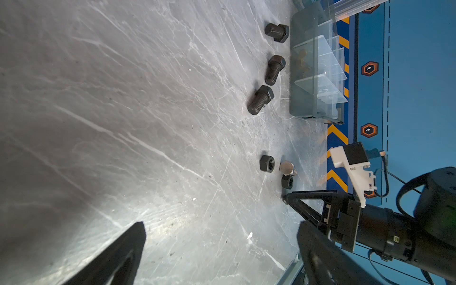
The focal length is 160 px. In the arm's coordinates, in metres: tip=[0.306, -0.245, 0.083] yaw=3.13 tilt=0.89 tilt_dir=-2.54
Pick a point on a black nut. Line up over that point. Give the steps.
Black nut: pixel (266, 161)
Spot straight below the gripper: (164, 200)
Gap right in the picture ≈ 0.159 m
Gap up in the picture ≈ 0.019 m
Picture right, in the arm's axes = (cos(yaw), sin(yaw)) = (cos(3.13), sin(3.13)) = (-1.000, 0.012)
Picture up, in the arm's axes = (-sin(yaw), cos(yaw)) = (-0.012, -1.000)
Move = gap right · picture right + gap up · picture up = 0.159 · (-1.000, 0.012) + 0.019 · (-0.012, -1.000) = (-0.159, -0.017) m
Target = tip + move = (0.306, -0.245) + (-0.159, -0.017) = (0.147, -0.262) m
Length of the move = √((-0.159)² + (-0.017)²) = 0.160 m
Already lined up (within 0.02 m)? 0.160 ≥ 0.02, so no
